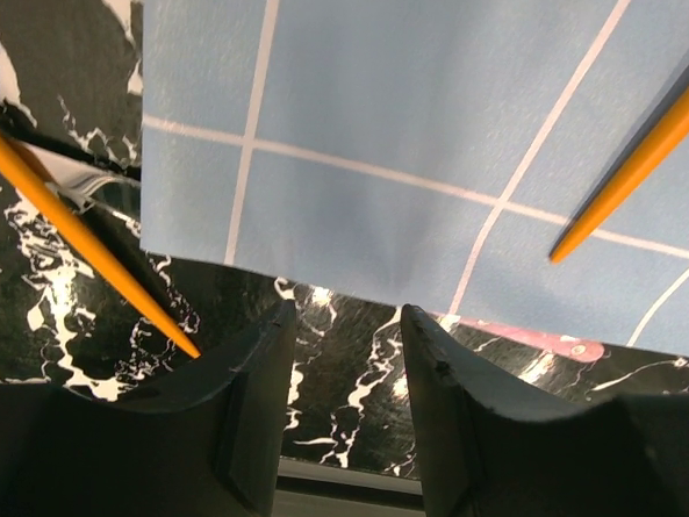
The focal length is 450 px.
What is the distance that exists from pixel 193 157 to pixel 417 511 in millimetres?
291

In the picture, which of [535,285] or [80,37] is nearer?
[80,37]

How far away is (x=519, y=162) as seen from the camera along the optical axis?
13.8 cm

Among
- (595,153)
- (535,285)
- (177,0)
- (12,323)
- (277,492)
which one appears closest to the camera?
(177,0)

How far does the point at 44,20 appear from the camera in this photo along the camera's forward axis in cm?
11.6

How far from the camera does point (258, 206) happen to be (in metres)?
0.15

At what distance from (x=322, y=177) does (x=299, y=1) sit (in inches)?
1.92

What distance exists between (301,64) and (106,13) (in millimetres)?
51

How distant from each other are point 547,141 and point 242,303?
125 millimetres

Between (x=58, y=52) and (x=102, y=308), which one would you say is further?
(x=102, y=308)

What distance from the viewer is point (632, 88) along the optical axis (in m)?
0.12

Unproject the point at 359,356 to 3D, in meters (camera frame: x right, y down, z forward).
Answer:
(0.007, 0.044, 0.204)

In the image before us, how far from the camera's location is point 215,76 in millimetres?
121

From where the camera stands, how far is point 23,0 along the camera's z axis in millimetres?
114

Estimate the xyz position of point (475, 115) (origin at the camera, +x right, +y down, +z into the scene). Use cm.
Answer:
(3.8, -4.1, 12.9)

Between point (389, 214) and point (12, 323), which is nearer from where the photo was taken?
point (389, 214)

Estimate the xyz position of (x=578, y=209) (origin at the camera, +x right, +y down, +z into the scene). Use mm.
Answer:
(78, -16, 149)

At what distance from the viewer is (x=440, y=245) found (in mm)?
158

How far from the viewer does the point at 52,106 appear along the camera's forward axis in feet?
0.43

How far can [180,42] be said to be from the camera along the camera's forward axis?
115mm

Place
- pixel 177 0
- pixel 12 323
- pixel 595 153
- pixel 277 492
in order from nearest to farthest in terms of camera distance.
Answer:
pixel 177 0 → pixel 595 153 → pixel 12 323 → pixel 277 492

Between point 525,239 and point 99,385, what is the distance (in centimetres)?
20.6

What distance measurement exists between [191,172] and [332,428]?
164 mm
